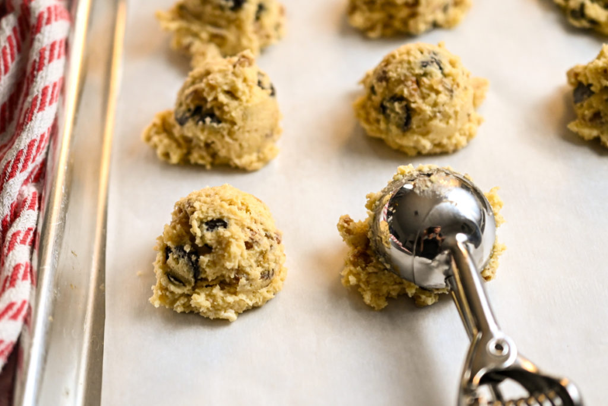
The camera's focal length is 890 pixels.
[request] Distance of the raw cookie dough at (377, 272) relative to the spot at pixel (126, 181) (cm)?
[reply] The segment joining the spot at pixel (126, 181) and the raw cookie dough at (377, 272) has a length of 10.3 centimetres.
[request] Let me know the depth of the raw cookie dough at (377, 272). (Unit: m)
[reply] Seen from the camera, the raw cookie dough at (377, 272) lies at a depth of 0.293 metres.
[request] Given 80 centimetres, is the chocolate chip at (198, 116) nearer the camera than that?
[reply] Yep
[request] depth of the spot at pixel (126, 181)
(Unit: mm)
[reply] From the viewpoint of this photo, the spot at pixel (126, 181) is 332 millimetres away.
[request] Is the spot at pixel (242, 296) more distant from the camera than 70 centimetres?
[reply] Nope
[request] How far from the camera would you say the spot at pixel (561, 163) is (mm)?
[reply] Along the camera's viewing axis, the spot at pixel (561, 163) is 327 millimetres out.
